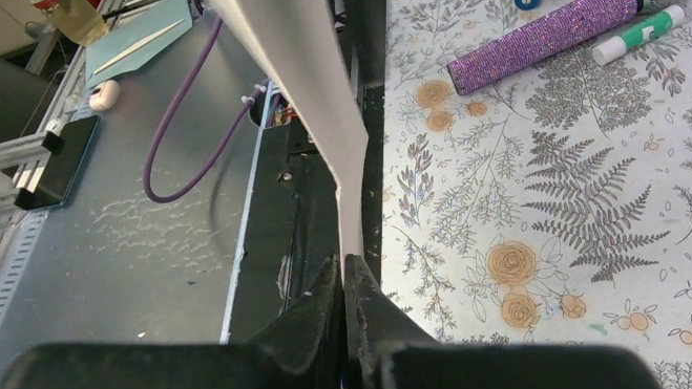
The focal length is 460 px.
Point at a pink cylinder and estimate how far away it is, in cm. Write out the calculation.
Position in the image: (598, 12)
Opposite edges: (535, 20), (552, 55)
Size in pixels = √((552 - 535)² + (55 - 20)²) = 39 px
Actual size ≈ 3.8 cm
Depth = focal length × actual size / size in pixels = 460 × 3.8 / 39 = 44.8 cm
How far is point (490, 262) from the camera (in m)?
0.387
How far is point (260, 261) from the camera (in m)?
0.469
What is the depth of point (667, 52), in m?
0.425
